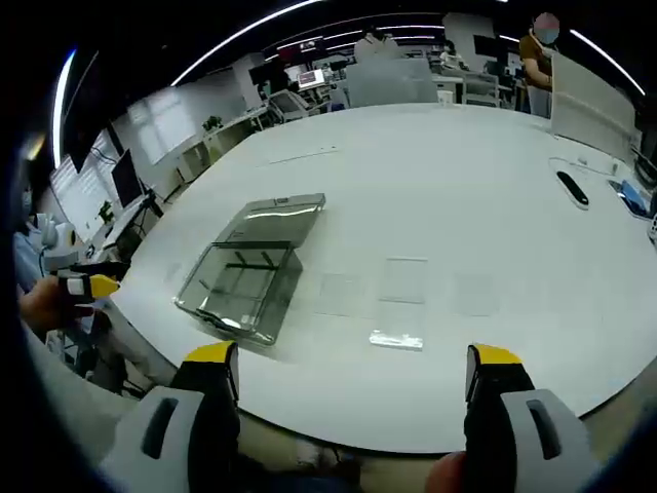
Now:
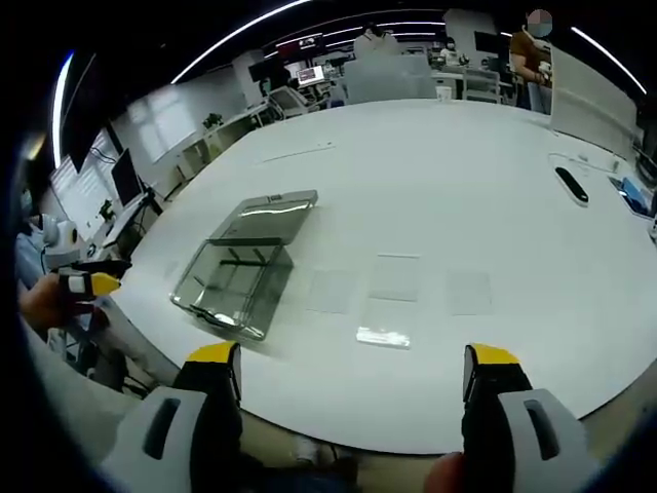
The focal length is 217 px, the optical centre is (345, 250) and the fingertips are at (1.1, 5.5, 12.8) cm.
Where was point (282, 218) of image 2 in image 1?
[290, 221]
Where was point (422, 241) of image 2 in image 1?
[428, 245]
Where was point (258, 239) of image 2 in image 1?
[266, 242]
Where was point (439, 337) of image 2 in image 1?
[446, 339]
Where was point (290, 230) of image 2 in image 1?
[298, 233]
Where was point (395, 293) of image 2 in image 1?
[404, 295]
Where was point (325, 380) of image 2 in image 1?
[336, 383]
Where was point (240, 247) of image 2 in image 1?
[247, 250]
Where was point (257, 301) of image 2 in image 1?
[268, 305]
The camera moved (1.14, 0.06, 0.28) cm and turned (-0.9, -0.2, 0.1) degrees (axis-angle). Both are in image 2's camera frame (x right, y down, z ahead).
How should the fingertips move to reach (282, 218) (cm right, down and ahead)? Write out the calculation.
Same point in image 1: (290, 221)
Lens distortion: small
Without the rotation = (290, 221) rotated by (0.9, 0.2, -0.1) degrees = (291, 218)
Disparity in x = 291 - 282 = 9 px, too small to triangulate
Estimated depth ≈ 32.4 cm
Right of the camera ≈ -9.7 cm
Down from the camera ≈ -5.0 cm
From the fingertips = (right, down, depth) - fingertips = (-9.7, -5.0, 32.4) - (1.1, 5.5, 12.8) = (-10.8, -10.5, 19.6) cm
Would the fingertips close on that exact spot? no
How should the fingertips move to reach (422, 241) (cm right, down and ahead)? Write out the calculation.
Same point in image 1: (428, 245)
Lens distortion: small
Without the rotation = (428, 245) rotated by (0.9, 0.2, -0.1) degrees = (429, 241)
Disparity in x = 429 - 422 = 7 px, too small to triangulate
Estimated depth ≈ 25.5 cm
Right of the camera ≈ 9.5 cm
Down from the camera ≈ -1.0 cm
From the fingertips = (right, down, depth) - fingertips = (9.5, -1.0, 25.5) - (1.1, 5.5, 12.8) = (8.4, -6.5, 12.7) cm
Would the fingertips close on that exact spot? no
